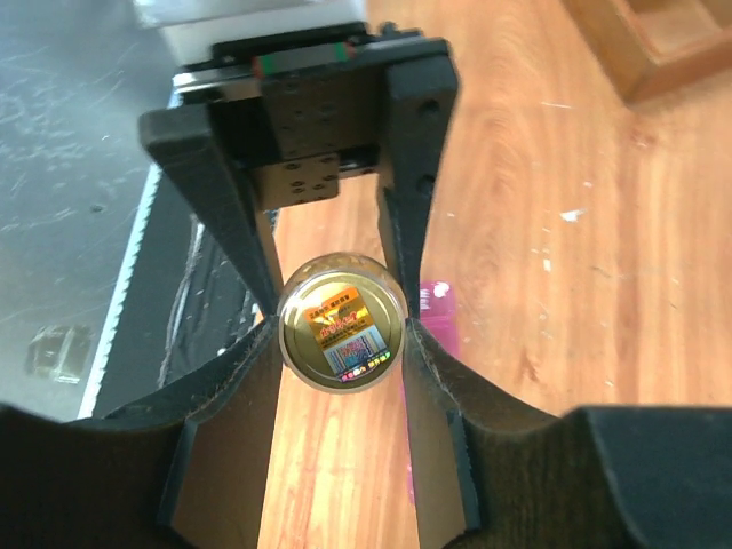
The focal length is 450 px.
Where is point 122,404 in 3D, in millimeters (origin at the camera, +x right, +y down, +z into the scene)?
(-186, 103, 342)

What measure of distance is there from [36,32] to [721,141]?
0.64m

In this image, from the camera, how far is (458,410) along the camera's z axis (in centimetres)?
7.4

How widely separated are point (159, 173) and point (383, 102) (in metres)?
0.31

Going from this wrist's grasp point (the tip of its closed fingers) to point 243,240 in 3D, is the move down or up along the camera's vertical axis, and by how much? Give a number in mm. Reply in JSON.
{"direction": "up", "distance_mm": 31}

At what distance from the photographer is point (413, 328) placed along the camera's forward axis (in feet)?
0.43

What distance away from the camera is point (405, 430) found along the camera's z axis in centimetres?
9.7

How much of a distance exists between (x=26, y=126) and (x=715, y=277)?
60.4cm

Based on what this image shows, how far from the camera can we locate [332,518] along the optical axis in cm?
29.9

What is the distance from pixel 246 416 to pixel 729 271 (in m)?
0.34

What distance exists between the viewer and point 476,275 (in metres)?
0.33

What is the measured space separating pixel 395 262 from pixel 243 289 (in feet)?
0.67

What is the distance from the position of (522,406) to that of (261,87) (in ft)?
0.37

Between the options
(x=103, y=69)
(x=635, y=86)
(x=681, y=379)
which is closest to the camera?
(x=681, y=379)

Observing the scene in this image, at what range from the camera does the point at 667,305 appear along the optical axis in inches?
11.71

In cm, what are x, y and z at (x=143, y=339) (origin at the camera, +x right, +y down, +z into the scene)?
(-17.5, 5.4, 35.4)

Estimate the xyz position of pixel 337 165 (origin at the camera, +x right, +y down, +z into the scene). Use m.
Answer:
(-0.011, -0.046, 0.192)

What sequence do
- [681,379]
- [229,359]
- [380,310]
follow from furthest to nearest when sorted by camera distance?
[681,379] > [380,310] > [229,359]

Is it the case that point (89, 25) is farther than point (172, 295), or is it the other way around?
point (89, 25)

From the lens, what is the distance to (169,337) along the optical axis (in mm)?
349

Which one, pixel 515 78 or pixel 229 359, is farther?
pixel 515 78

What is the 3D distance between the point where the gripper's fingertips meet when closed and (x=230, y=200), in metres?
0.06

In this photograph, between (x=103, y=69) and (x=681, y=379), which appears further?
(x=103, y=69)

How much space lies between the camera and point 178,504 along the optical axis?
59 millimetres

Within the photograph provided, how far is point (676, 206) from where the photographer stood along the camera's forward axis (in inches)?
12.33

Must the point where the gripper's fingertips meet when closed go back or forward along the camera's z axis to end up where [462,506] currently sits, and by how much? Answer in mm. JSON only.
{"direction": "back", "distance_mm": 92}

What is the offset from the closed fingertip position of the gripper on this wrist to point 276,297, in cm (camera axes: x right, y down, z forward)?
(-2.9, -0.9, 3.3)
